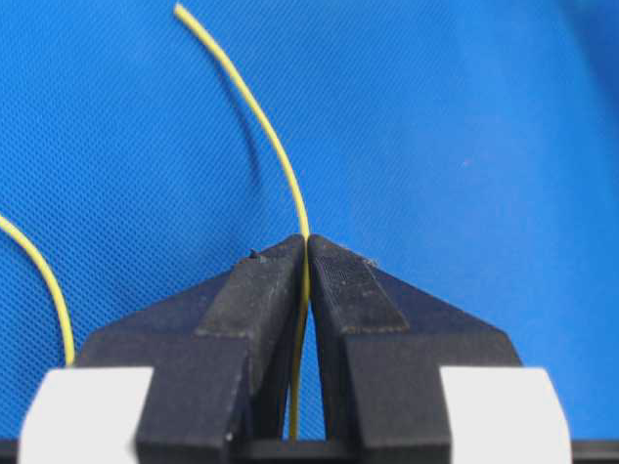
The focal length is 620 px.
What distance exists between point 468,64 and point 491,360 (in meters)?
0.15

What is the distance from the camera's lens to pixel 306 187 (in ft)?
0.58

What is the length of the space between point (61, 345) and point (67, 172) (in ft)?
0.14

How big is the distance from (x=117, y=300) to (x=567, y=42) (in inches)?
6.76

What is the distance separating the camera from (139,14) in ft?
0.55

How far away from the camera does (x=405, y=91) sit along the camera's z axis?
193 millimetres

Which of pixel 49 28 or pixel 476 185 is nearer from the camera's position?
pixel 49 28

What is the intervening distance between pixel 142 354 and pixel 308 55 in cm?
13.1

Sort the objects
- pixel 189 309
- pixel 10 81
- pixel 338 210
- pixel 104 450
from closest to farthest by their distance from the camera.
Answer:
pixel 104 450 → pixel 189 309 → pixel 10 81 → pixel 338 210

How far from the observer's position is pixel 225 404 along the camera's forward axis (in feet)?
0.21

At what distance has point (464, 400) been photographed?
67mm

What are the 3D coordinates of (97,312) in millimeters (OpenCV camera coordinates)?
(-54, 20, 156)

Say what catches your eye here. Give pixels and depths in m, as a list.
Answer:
- solder (280, 145): 0.170 m

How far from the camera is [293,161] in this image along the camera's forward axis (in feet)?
0.58

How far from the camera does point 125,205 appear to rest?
0.16 m

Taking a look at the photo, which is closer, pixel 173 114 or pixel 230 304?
pixel 230 304

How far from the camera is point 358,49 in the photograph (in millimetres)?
189

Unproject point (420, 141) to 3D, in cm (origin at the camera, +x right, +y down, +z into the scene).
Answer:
(3.4, -2.8, 19.2)
